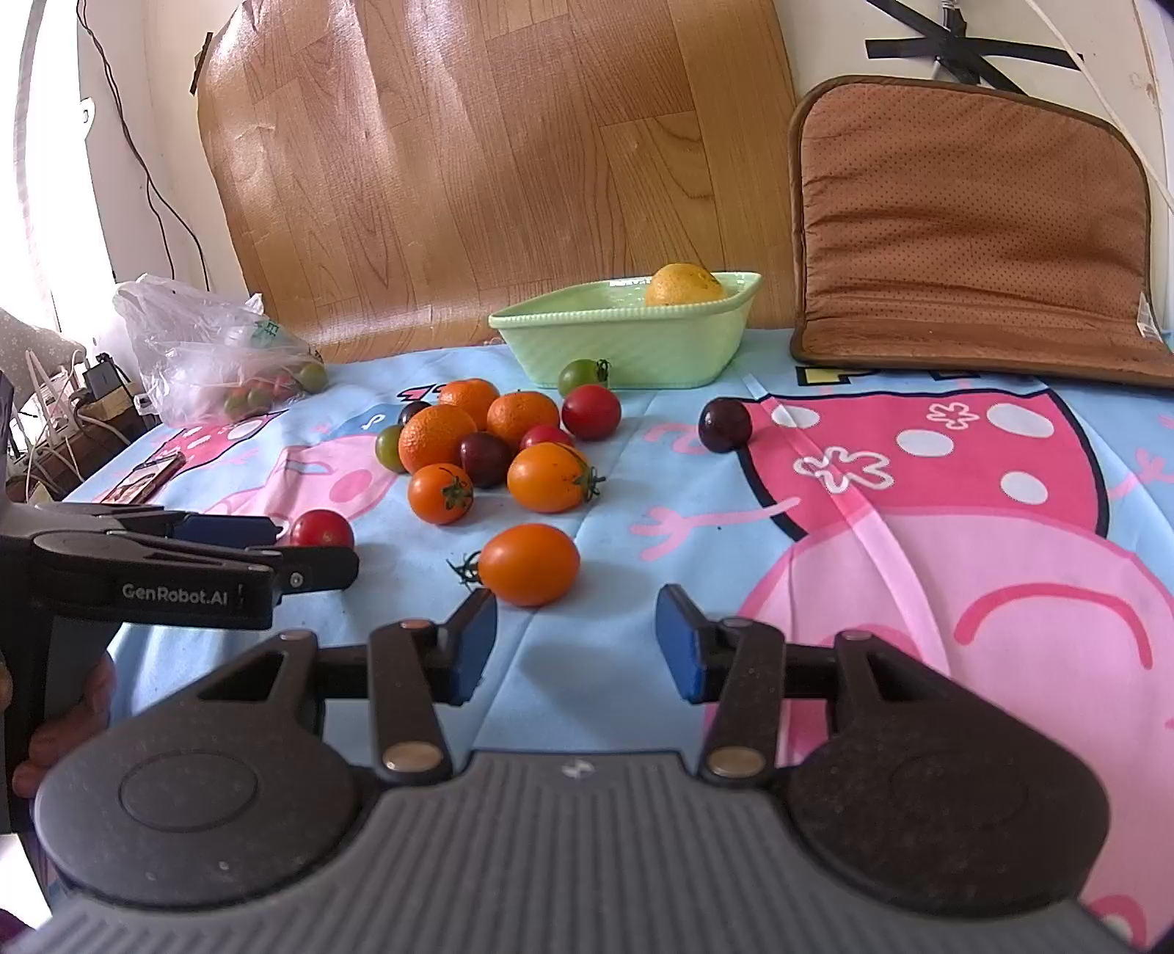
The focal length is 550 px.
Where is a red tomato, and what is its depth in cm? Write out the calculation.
Pixel: (588, 409)
Endpoints: (561, 412), (621, 412)
Span in the image = 621 − 561 = 60 px
Real span ≈ 3.0 cm
Depth = focal length × real span / span in the image = 550 × 3.0 / 60 = 27.5 cm
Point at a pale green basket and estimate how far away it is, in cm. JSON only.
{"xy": [666, 346], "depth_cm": 30.8}
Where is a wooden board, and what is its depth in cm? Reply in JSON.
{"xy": [417, 166], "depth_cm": 49.9}
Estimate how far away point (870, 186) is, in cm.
35.6
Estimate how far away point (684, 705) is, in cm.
13.4
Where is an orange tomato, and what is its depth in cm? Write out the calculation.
Pixel: (442, 488)
Endpoints: (440, 464), (440, 524)
Span in the image = 524 − 464 = 60 px
Real span ≈ 2.6 cm
Depth = focal length × real span / span in the image = 550 × 2.6 / 60 = 23.8 cm
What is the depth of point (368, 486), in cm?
28.7
